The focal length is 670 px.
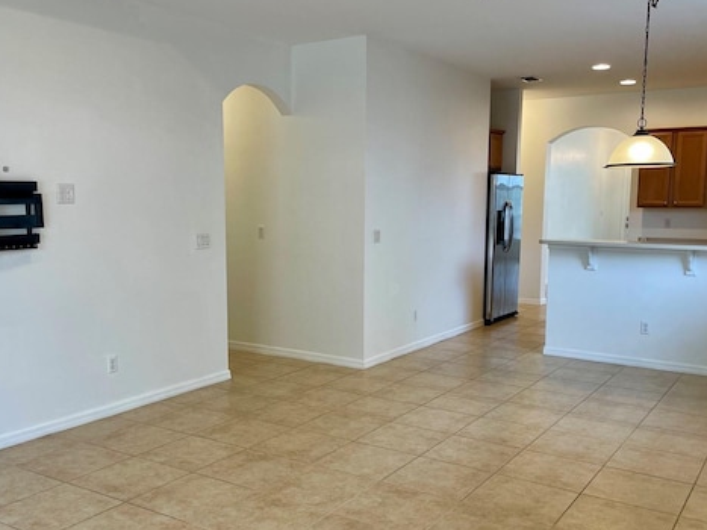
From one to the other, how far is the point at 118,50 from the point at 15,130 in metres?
0.90

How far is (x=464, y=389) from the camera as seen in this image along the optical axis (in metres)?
4.98

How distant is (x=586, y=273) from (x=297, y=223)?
8.51 feet

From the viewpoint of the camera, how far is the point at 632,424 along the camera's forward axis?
4236 mm

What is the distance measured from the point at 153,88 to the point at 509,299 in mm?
4970

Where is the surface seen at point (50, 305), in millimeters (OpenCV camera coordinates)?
(-1783, 237, 3920)

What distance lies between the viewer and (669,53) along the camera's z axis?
594 centimetres

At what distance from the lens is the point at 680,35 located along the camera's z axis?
529 cm

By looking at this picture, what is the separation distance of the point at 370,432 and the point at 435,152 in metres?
3.28

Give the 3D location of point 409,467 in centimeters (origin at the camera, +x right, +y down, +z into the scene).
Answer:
(30, 107, 351)

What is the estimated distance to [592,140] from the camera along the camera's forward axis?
389 inches

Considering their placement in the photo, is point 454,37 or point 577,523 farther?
point 454,37

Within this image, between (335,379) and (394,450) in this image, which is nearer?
(394,450)

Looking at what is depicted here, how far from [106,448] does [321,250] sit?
256cm

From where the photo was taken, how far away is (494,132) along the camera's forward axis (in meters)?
7.83

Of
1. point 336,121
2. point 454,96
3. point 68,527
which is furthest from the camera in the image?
point 454,96

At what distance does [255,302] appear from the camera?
6.14m

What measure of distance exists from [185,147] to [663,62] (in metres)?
4.46

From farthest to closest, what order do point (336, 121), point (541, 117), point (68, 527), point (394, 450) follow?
point (541, 117)
point (336, 121)
point (394, 450)
point (68, 527)

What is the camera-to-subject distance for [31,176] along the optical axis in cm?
381

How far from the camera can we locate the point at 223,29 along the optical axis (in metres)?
5.01

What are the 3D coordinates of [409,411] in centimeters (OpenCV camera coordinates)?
(38, 98, 447)

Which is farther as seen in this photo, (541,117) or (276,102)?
(541,117)
